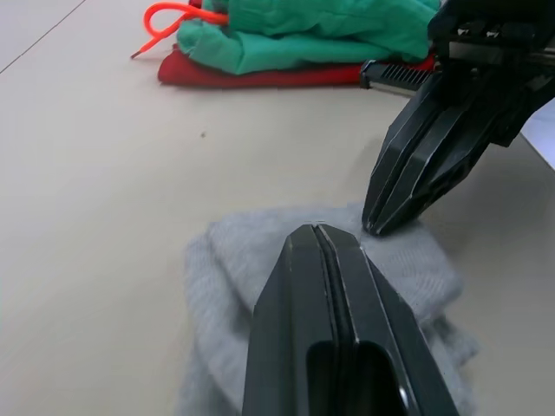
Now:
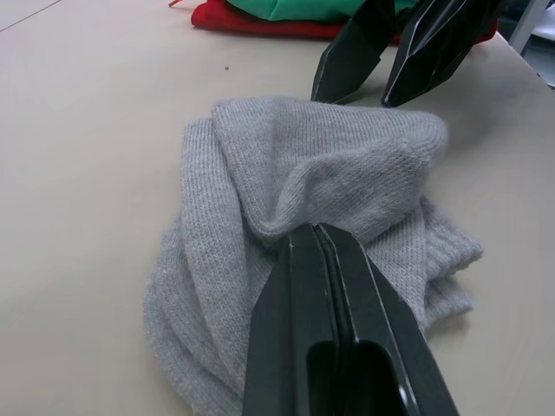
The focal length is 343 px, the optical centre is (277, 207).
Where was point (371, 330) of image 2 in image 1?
on the gripper
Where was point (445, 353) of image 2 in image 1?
out of view
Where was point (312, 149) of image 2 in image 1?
hidden
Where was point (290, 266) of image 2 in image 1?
on the gripper
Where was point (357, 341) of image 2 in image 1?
on the gripper
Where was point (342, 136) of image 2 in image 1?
hidden
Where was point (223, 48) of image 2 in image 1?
[194, 107]
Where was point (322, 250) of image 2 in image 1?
on the gripper
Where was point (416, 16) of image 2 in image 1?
moved
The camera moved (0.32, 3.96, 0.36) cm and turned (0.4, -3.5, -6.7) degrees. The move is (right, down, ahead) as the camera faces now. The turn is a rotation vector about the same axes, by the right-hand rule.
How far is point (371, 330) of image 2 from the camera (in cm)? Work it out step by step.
Match in image 1: it moves with the camera, so can't triangulate
Depth ≈ 5.8 cm
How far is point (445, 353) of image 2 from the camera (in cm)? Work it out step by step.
Match in image 1: out of view, so can't triangulate
Depth ≈ 9.4 cm
